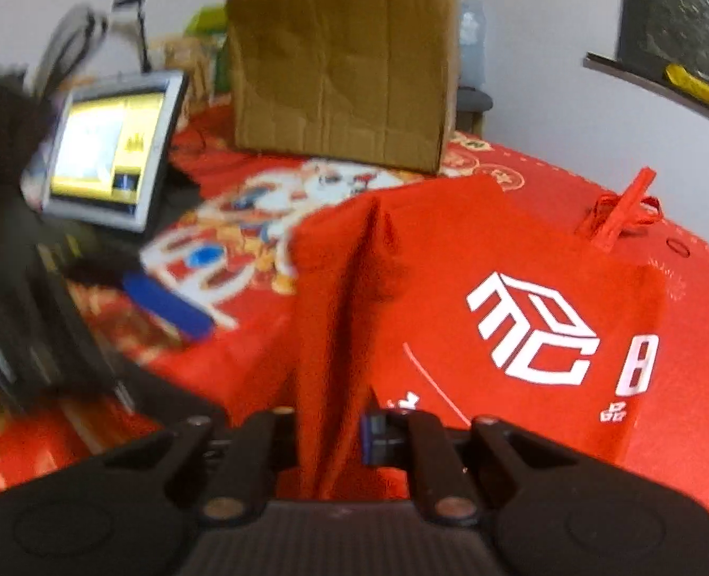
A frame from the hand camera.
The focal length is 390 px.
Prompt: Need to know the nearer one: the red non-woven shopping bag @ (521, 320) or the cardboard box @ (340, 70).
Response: the red non-woven shopping bag

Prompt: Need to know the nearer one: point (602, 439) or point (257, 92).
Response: point (602, 439)

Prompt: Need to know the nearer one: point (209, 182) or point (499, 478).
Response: point (499, 478)

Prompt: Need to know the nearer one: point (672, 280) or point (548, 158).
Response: point (672, 280)

